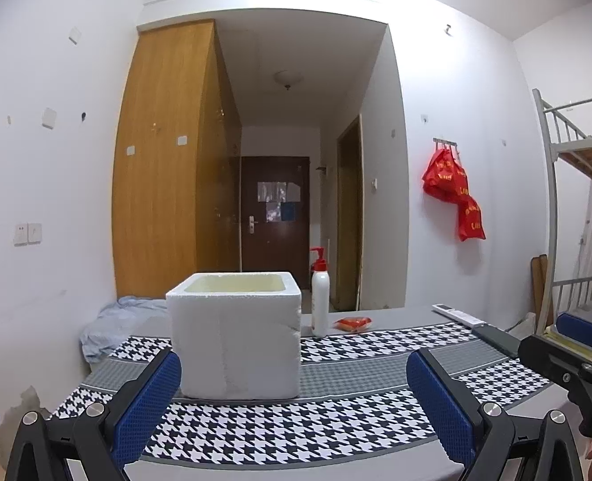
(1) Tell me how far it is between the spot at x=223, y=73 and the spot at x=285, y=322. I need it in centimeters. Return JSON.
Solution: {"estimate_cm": 249.6}
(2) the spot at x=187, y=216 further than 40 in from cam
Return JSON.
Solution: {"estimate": true}
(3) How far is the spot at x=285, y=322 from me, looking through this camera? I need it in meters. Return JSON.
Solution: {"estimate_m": 0.338}
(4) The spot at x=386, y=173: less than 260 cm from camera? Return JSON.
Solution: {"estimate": true}
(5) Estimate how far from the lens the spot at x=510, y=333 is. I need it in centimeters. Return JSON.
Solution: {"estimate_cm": 151.9}
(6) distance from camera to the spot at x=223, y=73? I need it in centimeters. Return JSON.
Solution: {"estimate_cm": 210.0}
